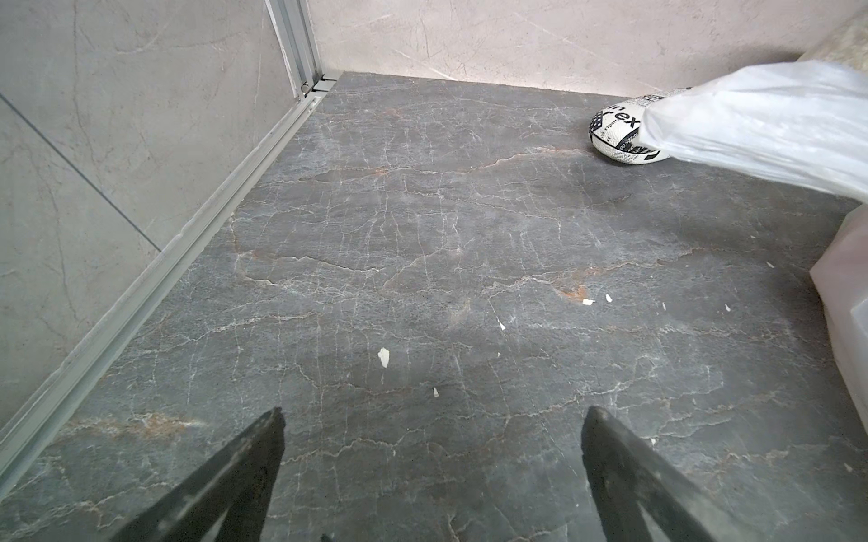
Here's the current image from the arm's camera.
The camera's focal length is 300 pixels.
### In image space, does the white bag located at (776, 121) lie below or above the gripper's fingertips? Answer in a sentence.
In the image, the white bag located at (776, 121) is above the gripper's fingertips.

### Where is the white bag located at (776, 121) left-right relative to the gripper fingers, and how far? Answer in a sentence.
Measured left/right from the fingertips, the white bag located at (776, 121) sits 17.6 centimetres to the right.

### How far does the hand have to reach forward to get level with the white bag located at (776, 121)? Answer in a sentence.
Projected onto the approach axis, the distance from the fingertips to the white bag located at (776, 121) comes to 10.6 centimetres.

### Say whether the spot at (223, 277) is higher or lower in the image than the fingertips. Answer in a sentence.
In the image, the spot at (223, 277) appears higher than the fingertips.

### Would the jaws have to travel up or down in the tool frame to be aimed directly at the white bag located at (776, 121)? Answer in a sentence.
For pointing at the white bag located at (776, 121), the required vertical shift in the gripper's frame is up.

